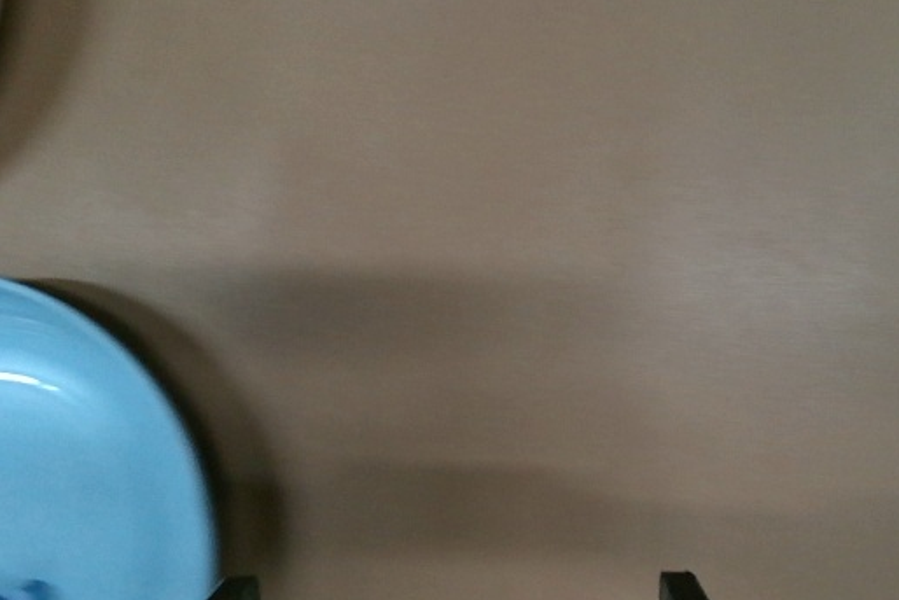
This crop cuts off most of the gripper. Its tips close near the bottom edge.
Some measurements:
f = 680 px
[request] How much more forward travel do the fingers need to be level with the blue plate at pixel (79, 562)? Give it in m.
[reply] 0.10 m
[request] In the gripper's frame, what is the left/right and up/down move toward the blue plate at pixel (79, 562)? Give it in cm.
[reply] 16 cm to the left, 4 cm down
